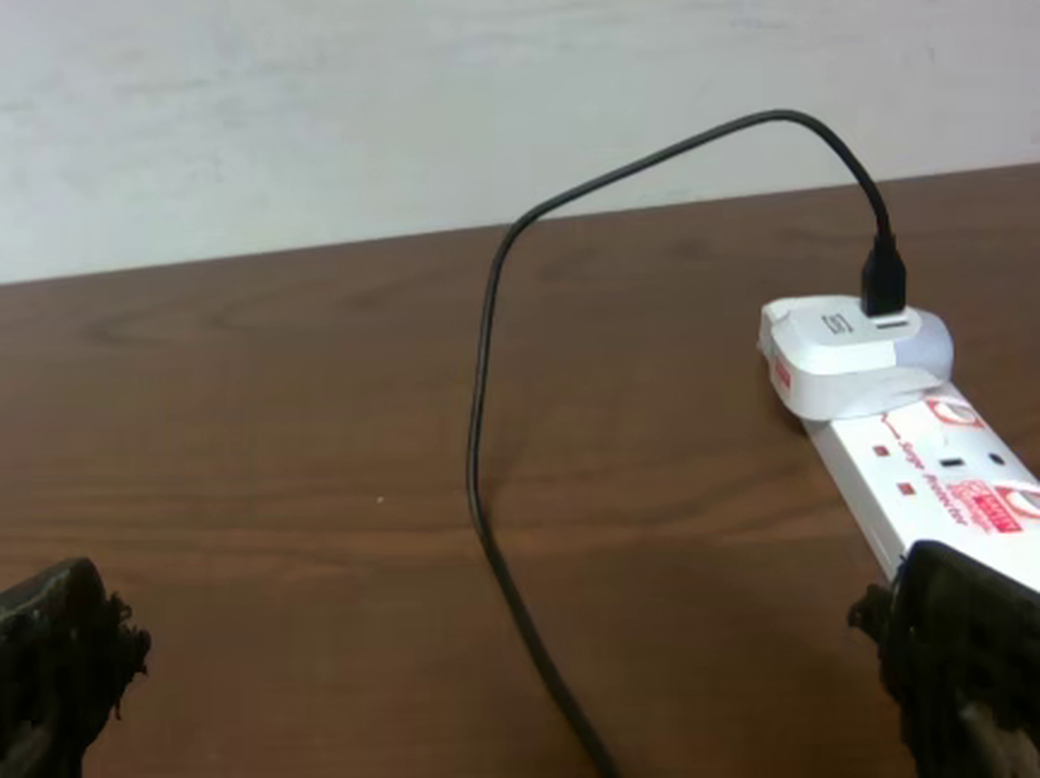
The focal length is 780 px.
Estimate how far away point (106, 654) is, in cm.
8.7
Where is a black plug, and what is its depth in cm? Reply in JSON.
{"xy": [885, 277], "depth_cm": 33.1}
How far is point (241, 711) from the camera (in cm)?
28.0
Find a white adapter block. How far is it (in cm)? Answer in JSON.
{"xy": [933, 479], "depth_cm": 29.7}
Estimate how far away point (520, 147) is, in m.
0.582
